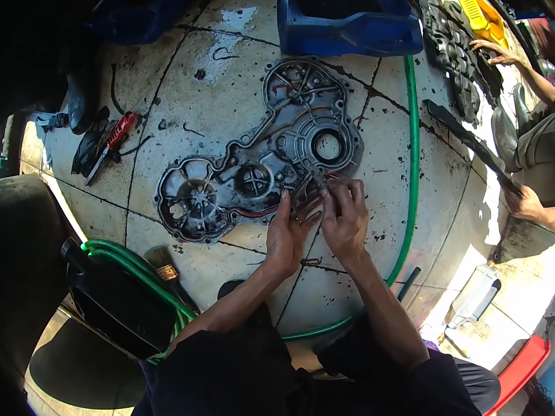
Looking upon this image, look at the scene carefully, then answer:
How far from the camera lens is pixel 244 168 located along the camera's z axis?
0.36 metres

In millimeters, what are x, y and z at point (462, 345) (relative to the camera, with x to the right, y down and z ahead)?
(772, 585, 494)

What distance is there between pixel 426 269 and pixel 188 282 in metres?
0.64

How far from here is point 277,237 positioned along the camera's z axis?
317 millimetres

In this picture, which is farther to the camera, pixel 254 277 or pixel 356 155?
pixel 356 155

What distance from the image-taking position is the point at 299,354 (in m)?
0.53

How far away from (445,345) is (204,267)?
1109mm

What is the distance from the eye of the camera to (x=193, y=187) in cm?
35.5

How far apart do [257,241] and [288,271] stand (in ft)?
0.35

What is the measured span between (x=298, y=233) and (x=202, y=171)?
0.20m

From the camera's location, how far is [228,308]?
12.01 inches

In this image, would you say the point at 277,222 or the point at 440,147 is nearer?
the point at 277,222

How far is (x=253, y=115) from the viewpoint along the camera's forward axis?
358mm

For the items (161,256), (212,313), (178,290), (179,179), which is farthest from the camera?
(178,290)

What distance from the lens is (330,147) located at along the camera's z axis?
387mm

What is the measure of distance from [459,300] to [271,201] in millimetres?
795

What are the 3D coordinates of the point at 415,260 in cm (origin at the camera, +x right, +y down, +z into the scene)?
(37.0, 14.0, 47.7)

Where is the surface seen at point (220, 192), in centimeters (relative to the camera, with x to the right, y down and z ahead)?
(-9.6, -2.6, 35.0)

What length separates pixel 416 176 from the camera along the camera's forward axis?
39.8cm

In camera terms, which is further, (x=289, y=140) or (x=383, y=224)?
(x=383, y=224)

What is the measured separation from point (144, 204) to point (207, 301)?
0.830ft

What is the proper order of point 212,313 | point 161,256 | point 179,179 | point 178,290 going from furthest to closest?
point 178,290 > point 161,256 > point 179,179 > point 212,313

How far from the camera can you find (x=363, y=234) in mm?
325
